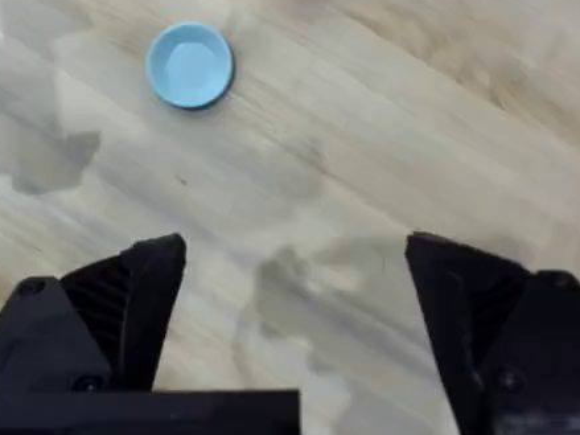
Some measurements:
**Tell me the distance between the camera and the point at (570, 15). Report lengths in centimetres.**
43.1 centimetres.

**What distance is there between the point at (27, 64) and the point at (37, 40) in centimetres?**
2.5 centimetres.

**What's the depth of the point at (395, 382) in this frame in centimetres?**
44.3 centimetres.

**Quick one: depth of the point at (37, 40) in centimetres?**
46.1 centimetres.

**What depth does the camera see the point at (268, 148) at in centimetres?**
44.9 centimetres.

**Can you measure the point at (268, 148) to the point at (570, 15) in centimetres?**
29.7 centimetres.

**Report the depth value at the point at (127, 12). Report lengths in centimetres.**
45.6 centimetres.

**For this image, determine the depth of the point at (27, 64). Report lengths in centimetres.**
46.2 centimetres.

